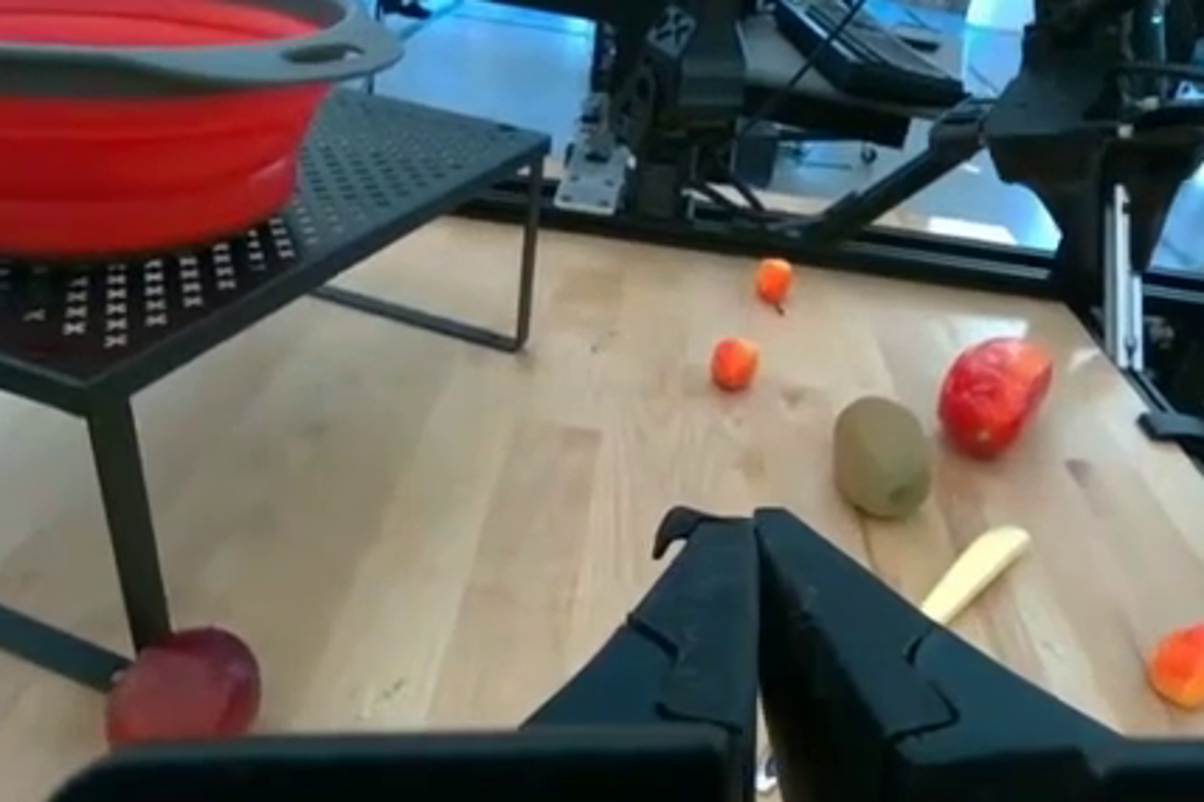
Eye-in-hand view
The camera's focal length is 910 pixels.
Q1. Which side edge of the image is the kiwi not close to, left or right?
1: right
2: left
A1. 2

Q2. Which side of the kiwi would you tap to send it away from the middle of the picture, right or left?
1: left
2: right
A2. 1

